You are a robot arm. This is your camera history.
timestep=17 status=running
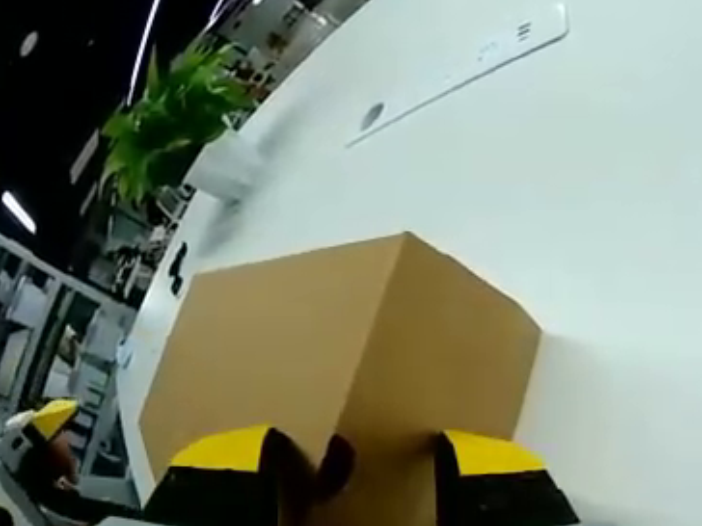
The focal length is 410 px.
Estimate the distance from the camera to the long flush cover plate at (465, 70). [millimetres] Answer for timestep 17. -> 330 mm
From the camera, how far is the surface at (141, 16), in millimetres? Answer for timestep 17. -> 3718 mm
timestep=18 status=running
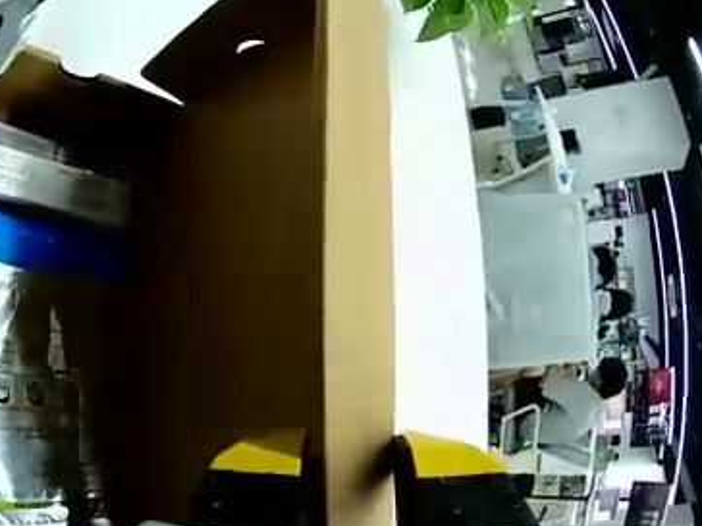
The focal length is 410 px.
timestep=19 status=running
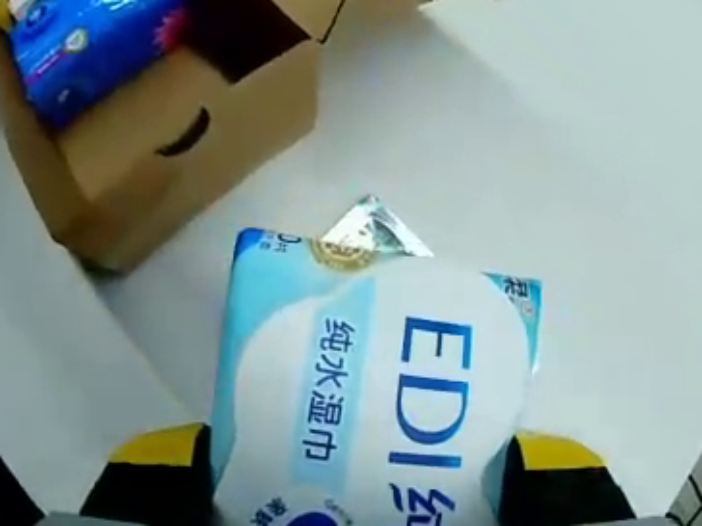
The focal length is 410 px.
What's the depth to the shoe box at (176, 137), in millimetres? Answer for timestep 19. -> 165 mm
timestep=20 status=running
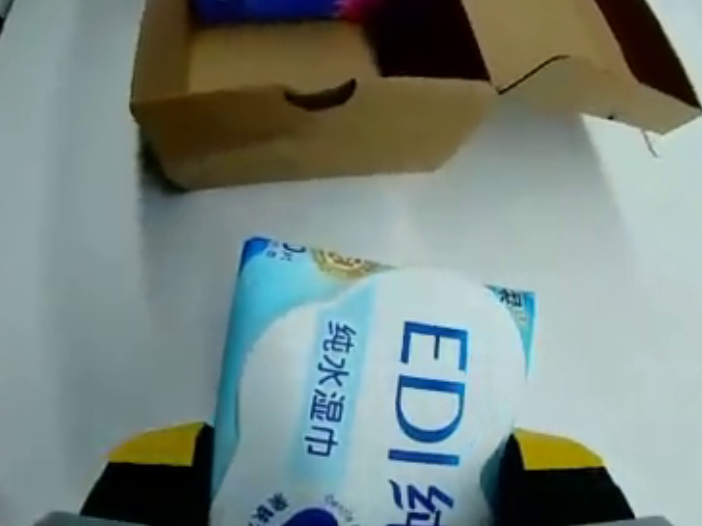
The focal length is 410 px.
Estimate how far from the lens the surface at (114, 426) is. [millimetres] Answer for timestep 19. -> 215 mm
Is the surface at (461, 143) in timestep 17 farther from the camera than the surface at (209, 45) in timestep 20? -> Yes
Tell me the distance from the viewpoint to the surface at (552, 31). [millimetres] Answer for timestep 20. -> 190 mm
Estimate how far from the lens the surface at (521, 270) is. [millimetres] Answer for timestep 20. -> 241 mm
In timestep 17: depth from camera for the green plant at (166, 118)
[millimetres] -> 679 mm
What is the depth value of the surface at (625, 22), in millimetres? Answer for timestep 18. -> 3835 mm
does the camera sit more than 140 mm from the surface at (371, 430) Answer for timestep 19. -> No
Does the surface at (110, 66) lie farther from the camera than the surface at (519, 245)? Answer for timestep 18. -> No
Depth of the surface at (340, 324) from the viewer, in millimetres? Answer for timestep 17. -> 125 mm
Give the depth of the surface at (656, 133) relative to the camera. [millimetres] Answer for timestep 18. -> 3859 mm
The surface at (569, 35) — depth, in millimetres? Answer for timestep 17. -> 231 mm
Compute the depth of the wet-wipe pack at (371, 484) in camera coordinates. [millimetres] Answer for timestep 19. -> 78 mm
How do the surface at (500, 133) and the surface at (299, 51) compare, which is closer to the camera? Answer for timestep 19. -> The surface at (299, 51)
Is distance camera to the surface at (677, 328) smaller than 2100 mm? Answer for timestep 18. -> No
